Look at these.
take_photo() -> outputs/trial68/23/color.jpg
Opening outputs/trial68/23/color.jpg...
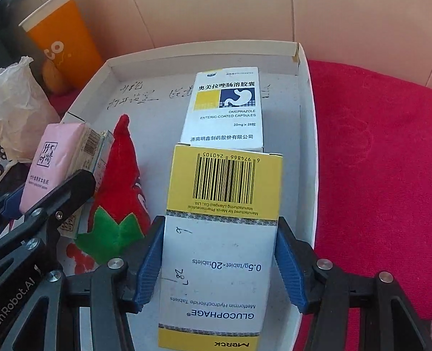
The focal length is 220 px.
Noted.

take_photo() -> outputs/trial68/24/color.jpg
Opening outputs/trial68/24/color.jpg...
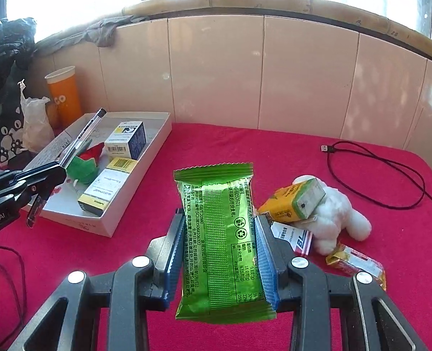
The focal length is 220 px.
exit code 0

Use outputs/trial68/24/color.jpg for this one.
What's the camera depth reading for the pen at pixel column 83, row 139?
7.7 in.
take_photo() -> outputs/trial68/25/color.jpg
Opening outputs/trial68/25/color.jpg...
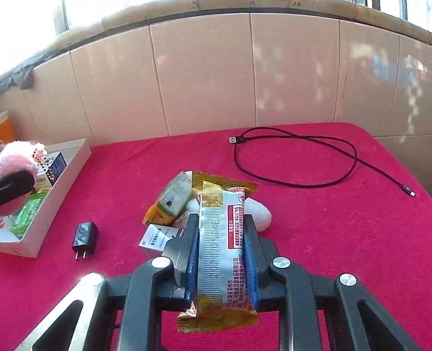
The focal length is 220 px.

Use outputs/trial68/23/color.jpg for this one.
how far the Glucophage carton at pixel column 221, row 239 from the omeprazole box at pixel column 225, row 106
3.3 in.
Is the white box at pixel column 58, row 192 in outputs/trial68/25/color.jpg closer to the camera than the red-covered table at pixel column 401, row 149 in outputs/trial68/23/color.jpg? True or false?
False.
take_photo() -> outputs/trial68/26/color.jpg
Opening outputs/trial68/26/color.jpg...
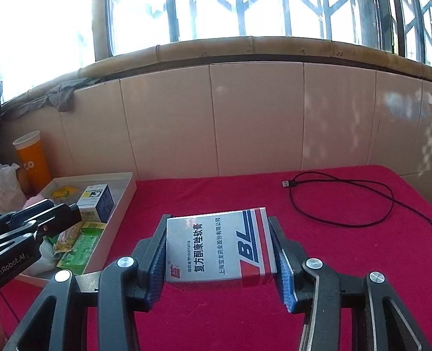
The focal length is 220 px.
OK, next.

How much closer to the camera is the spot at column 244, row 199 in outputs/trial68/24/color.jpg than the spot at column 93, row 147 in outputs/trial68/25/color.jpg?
14.7 in.
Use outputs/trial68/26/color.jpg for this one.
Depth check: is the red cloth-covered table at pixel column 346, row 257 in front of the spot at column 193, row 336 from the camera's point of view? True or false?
False.
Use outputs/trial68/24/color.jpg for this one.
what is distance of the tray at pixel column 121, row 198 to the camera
11.4 in.
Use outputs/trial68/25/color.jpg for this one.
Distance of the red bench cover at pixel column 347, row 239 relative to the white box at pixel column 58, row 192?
17.7 in.
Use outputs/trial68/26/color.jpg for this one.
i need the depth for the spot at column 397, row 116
16.7 in.
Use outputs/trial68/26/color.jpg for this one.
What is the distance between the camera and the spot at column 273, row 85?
16.6 in.
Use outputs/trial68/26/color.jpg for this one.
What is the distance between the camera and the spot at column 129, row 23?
20.3 in.
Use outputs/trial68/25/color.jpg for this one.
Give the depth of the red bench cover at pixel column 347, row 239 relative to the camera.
8.6 in.
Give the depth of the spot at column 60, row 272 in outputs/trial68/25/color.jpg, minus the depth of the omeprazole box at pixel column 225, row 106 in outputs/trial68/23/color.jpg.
3.2 in.
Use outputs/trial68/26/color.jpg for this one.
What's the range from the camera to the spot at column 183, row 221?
4.0 in.
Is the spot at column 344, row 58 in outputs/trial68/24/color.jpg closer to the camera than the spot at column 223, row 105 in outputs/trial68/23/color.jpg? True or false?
False.
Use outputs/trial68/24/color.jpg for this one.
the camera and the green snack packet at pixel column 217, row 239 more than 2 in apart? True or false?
True.
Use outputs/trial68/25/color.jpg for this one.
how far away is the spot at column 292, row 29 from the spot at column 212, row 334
19.7 in.
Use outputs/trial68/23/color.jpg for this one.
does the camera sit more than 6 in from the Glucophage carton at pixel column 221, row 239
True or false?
False.
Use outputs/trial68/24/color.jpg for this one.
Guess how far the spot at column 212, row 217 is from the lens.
4.6 in.
